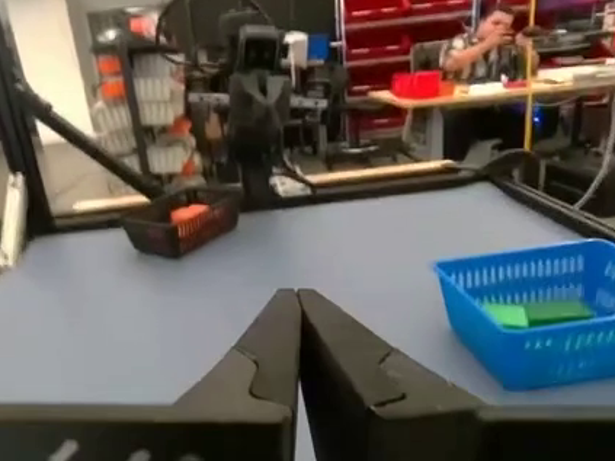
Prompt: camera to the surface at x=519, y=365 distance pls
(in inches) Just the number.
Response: 12.6

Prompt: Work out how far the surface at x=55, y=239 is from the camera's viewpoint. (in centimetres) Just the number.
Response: 68.7

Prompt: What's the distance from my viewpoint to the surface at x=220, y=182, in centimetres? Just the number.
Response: 74.7

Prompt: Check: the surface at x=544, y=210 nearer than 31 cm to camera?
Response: No.

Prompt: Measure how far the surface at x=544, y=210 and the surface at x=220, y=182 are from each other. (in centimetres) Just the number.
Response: 45.7

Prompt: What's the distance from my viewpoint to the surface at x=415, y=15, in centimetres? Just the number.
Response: 393.0

